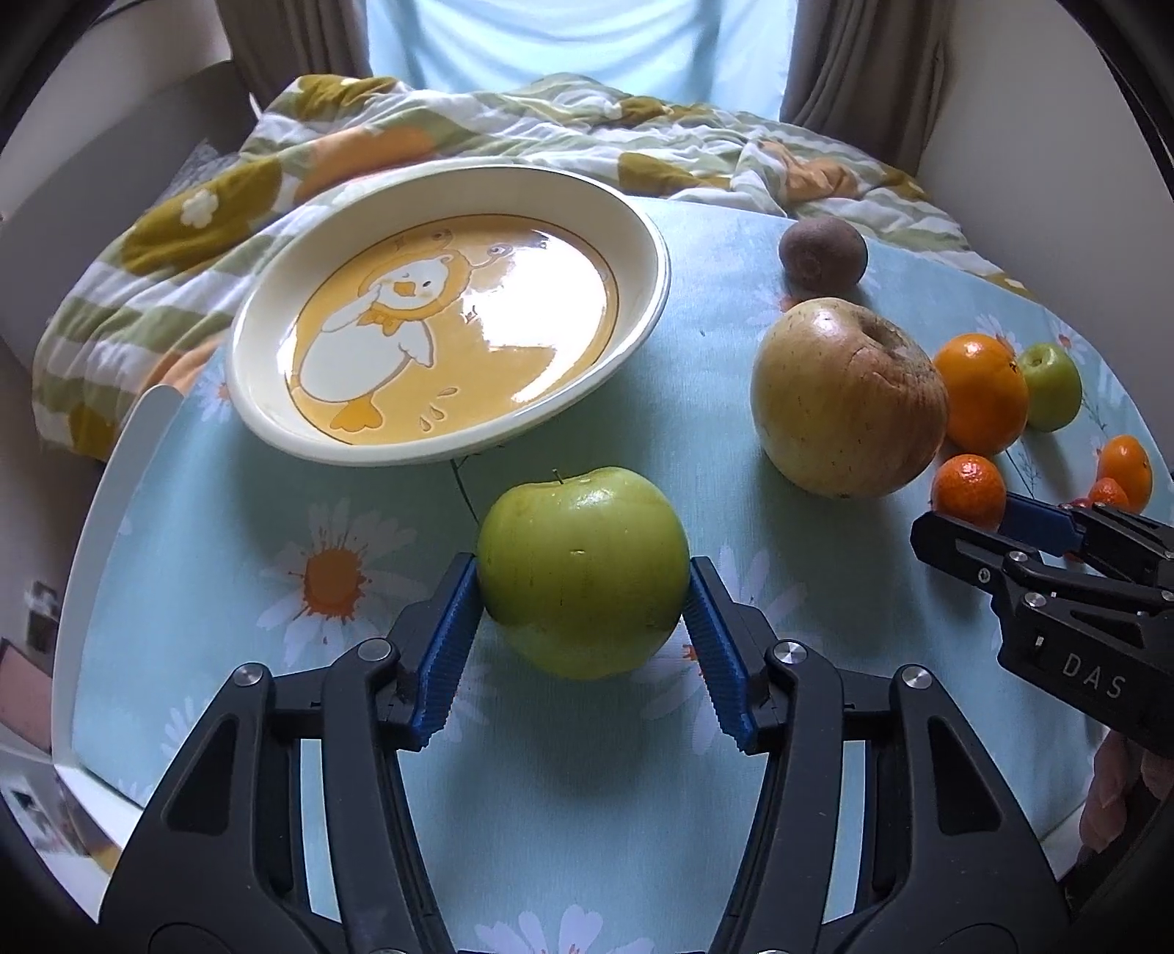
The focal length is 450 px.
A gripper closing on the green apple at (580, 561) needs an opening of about 50 millimetres.
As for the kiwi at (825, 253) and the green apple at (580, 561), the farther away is the kiwi.
